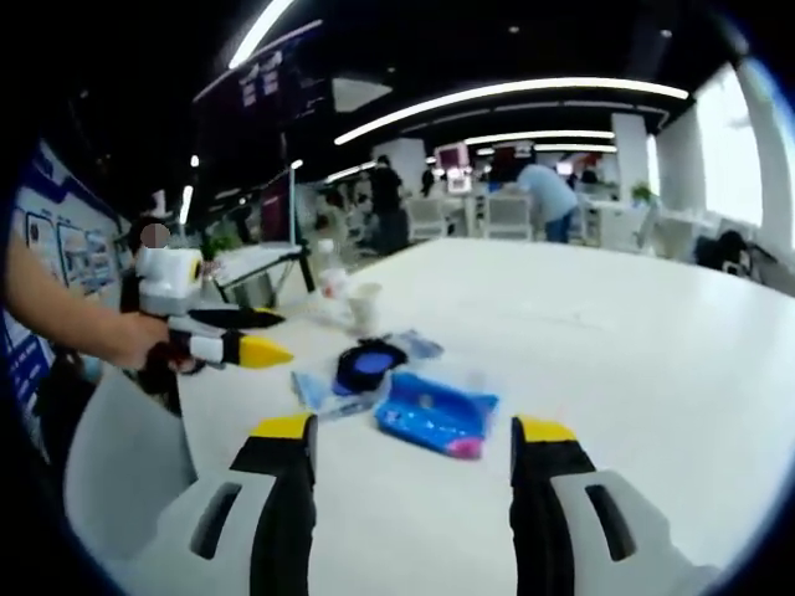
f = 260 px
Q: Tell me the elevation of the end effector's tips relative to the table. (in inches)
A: 6 inches
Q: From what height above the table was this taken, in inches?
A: 10 inches
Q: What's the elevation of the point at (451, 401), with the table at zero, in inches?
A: 1 inch
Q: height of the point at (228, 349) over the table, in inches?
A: 6 inches
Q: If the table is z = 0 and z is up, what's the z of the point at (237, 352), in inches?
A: 6 inches
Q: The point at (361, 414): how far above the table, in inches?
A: 0 inches
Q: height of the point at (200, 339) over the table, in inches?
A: 7 inches
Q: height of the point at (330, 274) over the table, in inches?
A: 4 inches
